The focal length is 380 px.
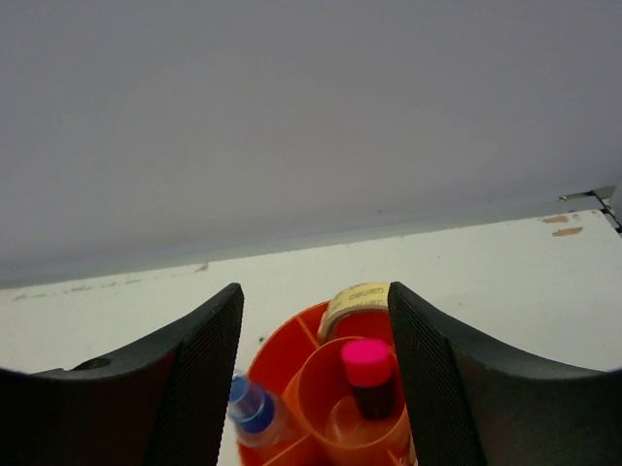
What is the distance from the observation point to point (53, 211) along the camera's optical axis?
0.422 metres

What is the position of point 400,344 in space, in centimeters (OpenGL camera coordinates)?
(2.9, -3.7, -13.4)

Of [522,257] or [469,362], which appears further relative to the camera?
[522,257]

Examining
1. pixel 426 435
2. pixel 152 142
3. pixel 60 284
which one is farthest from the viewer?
pixel 60 284

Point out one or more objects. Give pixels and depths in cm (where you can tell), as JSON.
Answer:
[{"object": "tan rubber band", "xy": [357, 295]}, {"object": "pink-capped highlighter", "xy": [365, 361], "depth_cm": 20.8}, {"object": "clear bottle", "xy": [252, 408]}]

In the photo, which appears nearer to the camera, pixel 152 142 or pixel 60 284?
pixel 152 142

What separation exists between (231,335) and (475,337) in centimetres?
8.1

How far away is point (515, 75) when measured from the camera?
0.332 m

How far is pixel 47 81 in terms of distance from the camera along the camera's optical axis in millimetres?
314

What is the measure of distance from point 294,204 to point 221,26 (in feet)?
0.642

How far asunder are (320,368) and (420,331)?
0.135 metres

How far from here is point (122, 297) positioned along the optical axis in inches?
17.18

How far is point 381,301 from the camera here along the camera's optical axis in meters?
0.228

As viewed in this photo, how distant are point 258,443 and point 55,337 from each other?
327 mm

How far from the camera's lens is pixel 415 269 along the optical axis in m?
0.398

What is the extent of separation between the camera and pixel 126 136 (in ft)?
1.173

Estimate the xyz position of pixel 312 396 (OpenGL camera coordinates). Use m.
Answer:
(-0.004, -0.092, -0.221)

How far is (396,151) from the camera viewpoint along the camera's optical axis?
388mm
